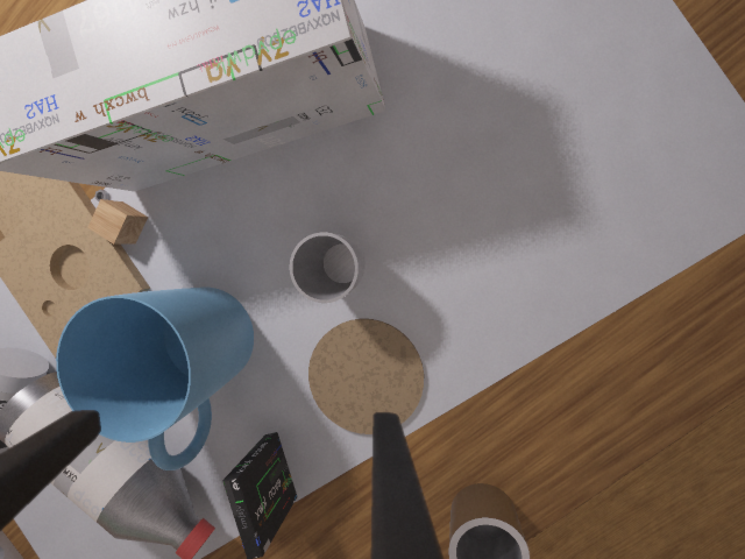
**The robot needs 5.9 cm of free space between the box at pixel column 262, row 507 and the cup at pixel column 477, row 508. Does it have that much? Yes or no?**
yes

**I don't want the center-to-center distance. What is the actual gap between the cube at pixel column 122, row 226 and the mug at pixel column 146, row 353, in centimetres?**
5.7

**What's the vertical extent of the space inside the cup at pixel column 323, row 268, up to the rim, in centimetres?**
5.6

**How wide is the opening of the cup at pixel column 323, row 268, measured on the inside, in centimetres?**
4.3

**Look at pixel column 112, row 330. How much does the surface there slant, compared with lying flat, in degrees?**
87

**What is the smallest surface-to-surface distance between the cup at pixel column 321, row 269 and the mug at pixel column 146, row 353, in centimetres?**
6.5

